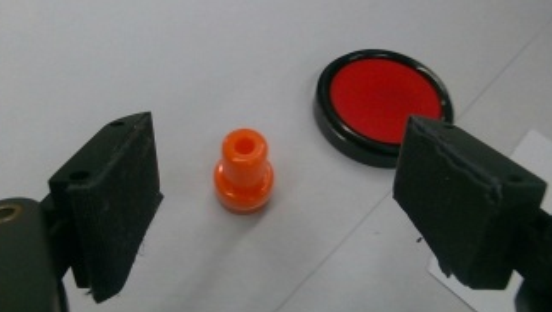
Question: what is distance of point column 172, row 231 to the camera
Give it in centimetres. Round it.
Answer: 15 centimetres

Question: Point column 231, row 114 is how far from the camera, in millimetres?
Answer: 190 millimetres

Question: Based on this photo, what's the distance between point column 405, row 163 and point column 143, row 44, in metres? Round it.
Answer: 0.17 metres

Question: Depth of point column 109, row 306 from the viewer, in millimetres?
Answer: 135 millimetres

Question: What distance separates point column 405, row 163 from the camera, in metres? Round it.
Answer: 0.11 metres

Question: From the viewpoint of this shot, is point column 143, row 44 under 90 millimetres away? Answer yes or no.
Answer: no

